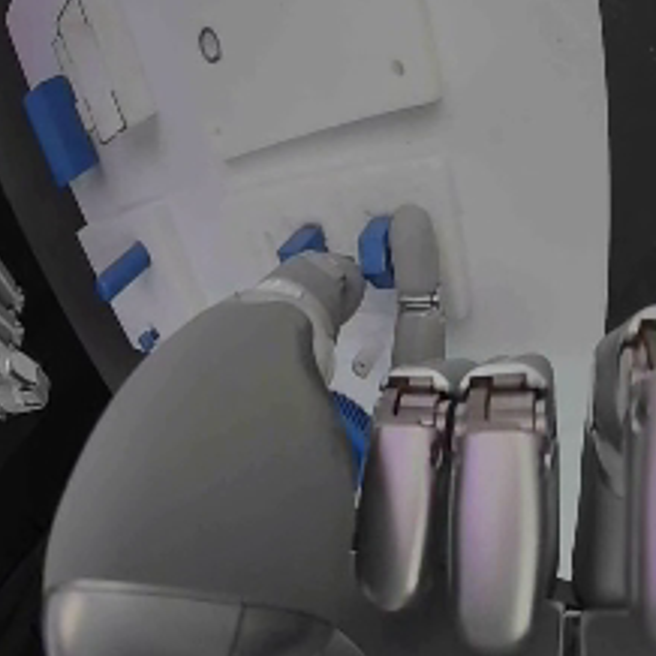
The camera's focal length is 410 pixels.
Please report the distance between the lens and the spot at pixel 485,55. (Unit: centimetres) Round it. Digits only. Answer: 10
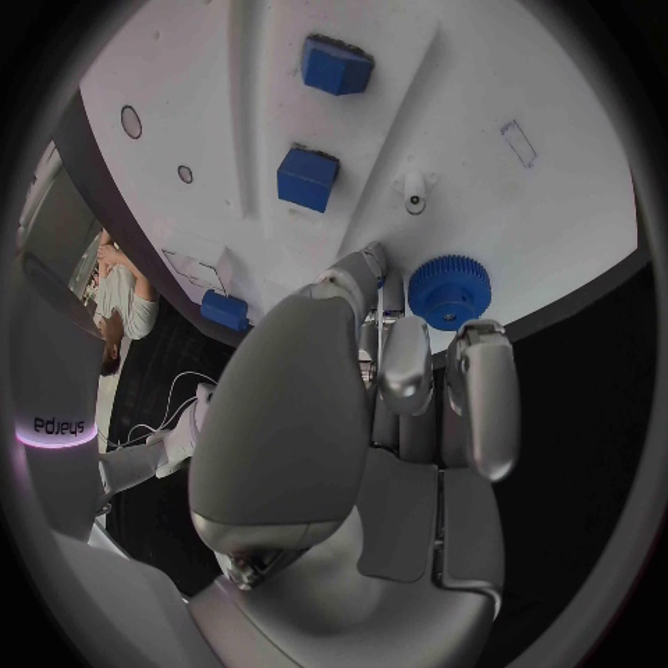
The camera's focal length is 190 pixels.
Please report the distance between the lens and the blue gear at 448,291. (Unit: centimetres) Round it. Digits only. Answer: 11
